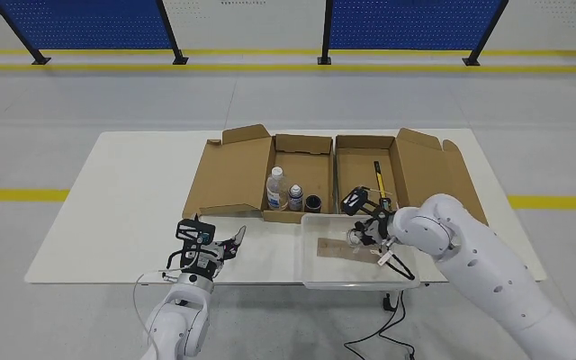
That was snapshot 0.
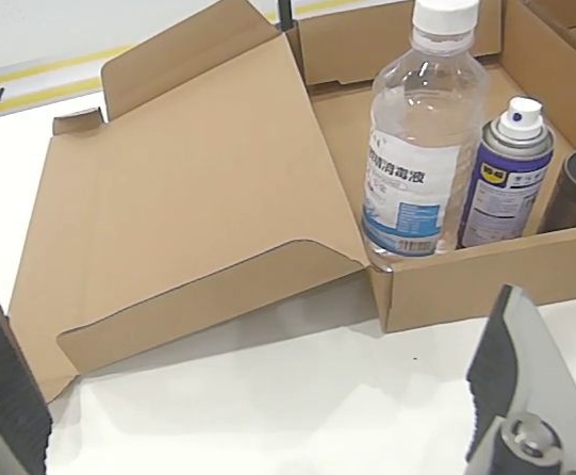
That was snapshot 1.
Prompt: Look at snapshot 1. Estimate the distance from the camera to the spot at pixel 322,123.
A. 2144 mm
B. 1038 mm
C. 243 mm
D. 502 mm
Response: D

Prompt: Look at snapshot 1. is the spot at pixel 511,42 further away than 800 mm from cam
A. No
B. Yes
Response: A

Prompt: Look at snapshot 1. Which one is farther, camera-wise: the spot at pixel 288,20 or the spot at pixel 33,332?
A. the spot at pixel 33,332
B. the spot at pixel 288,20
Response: B

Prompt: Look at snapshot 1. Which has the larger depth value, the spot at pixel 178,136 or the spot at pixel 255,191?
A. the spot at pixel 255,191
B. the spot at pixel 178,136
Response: B

